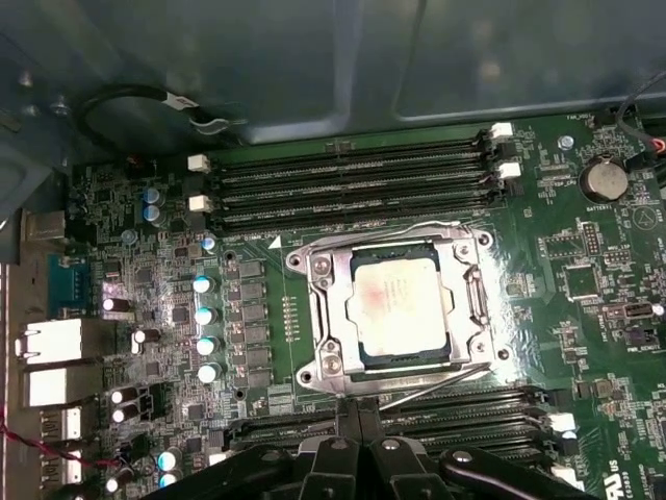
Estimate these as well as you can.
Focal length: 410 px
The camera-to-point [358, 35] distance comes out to 14.8 cm.
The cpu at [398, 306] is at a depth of 19.5 cm.
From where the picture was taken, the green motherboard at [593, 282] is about 20.4 cm away.
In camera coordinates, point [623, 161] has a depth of 21.5 cm.
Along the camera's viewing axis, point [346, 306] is 19.7 cm out.
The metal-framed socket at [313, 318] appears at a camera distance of 19.8 cm.
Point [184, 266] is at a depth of 20.6 cm.
